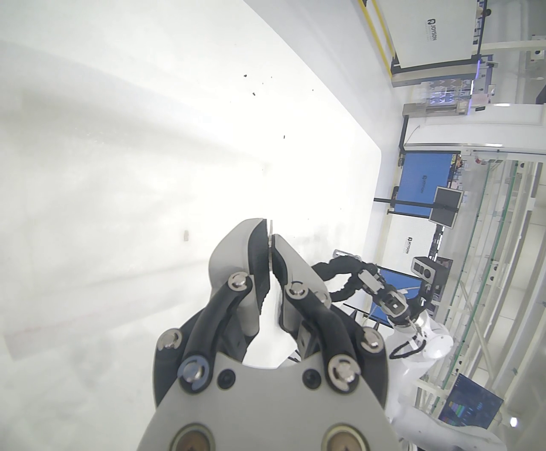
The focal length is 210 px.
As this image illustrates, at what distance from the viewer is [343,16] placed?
174.7 cm

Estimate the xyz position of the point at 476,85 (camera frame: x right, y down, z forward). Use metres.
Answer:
(3.549, -2.573, 3.088)

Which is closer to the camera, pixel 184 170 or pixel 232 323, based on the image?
pixel 232 323

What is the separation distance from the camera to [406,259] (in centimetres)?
418.7

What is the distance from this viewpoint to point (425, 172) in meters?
4.012

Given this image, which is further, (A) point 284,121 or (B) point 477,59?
(B) point 477,59

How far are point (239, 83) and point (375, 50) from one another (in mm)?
3372

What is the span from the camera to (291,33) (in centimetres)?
133.8

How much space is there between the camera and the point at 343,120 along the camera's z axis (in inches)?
17.75

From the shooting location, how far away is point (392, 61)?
290.2 centimetres

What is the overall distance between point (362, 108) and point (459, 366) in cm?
587.6

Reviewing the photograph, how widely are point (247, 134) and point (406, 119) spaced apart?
517.6cm

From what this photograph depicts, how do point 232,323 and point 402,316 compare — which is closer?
point 232,323

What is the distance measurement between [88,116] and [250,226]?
13.4 centimetres

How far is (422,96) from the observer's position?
12.108 ft

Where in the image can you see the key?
(269,234)

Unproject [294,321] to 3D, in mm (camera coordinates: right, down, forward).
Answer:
(11, 37, 88)

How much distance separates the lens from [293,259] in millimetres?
113
